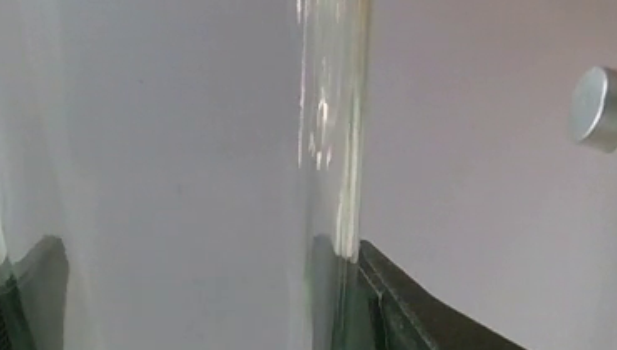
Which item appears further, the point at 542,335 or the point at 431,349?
the point at 542,335

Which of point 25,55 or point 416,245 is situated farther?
point 416,245

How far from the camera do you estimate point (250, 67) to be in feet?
0.326

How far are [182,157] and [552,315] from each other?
0.634 meters

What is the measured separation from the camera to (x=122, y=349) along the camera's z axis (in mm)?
115

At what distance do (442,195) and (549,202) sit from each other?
0.328 ft

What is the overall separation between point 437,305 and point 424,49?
62.1 centimetres

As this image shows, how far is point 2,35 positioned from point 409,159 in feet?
1.996

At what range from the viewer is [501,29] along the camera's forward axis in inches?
28.39

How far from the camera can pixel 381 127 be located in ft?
2.256

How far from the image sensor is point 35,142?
9.9 cm

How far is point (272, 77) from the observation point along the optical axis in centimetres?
10.0

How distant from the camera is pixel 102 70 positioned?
96 mm

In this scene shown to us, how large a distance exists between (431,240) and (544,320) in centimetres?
12.3

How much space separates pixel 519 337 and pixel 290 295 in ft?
1.963

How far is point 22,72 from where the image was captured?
0.095m

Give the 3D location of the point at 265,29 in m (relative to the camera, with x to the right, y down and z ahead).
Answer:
(-0.006, -0.020, 0.097)

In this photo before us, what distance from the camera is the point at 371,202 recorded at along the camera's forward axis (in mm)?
674

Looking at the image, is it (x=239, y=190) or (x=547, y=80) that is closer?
(x=239, y=190)

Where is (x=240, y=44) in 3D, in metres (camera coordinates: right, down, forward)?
(-0.009, -0.018, 0.098)

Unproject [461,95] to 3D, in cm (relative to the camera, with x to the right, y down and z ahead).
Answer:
(14.2, -7.5, 70.3)
